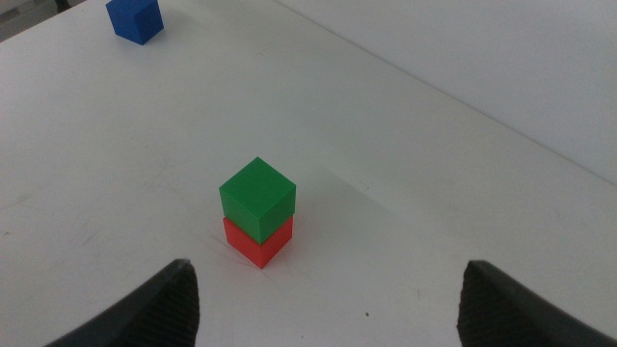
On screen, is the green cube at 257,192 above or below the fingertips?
Above.

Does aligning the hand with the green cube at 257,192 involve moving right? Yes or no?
No.

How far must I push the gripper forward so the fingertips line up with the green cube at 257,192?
10.0 in.

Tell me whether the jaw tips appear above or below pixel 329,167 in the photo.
Below.

